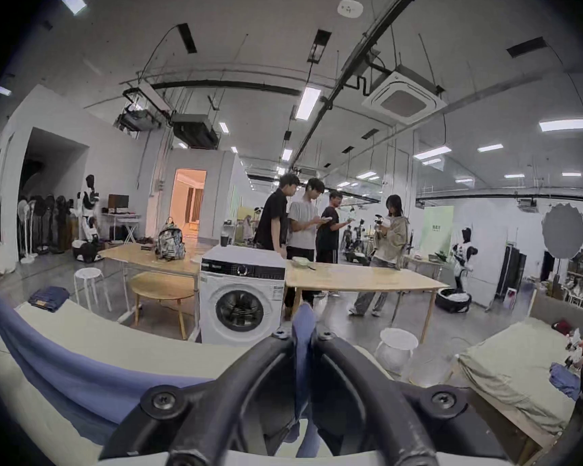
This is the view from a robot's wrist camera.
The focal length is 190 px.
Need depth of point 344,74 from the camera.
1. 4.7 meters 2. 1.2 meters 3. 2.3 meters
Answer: 3.
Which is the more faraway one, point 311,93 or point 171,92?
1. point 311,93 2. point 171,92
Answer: 2.
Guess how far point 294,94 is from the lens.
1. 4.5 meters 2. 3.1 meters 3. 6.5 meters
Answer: 2.
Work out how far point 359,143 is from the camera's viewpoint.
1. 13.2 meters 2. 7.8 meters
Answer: 2.
